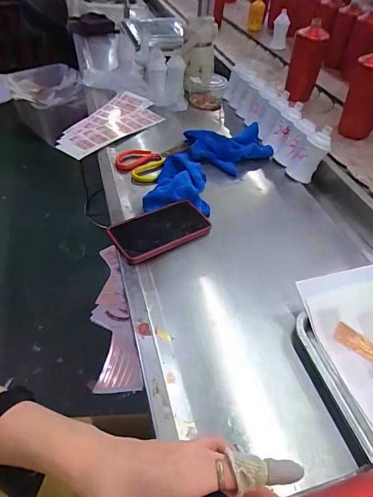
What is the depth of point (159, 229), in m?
0.572
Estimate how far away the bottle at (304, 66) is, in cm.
100.5
